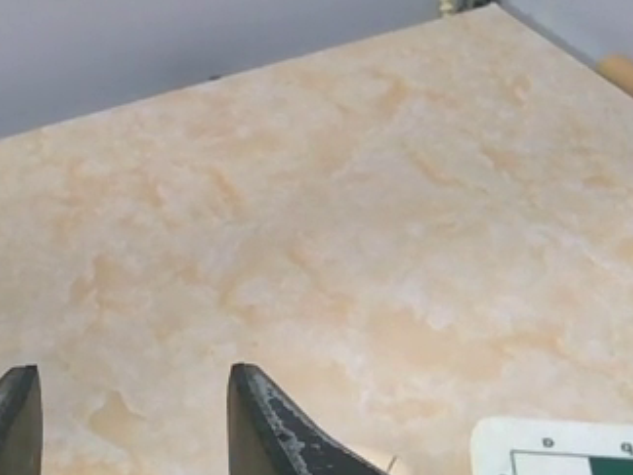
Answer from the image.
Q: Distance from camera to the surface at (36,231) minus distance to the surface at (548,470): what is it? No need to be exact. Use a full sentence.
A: The depth offset of the surface at (36,231) relative to the surface at (548,470) is 144 millimetres.
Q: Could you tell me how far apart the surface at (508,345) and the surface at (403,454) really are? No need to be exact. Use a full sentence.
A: Between the surface at (508,345) and the surface at (403,454), the distance is 102 millimetres.
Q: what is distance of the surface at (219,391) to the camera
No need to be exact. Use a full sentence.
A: The distance between the lens and the surface at (219,391) is 485 millimetres.
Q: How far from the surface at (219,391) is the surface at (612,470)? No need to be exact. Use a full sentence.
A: The surface at (612,470) and the surface at (219,391) sit about 206 millimetres from each other.
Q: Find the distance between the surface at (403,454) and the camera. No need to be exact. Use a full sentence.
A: The estimated depth of the surface at (403,454) from the camera is 457 millimetres.
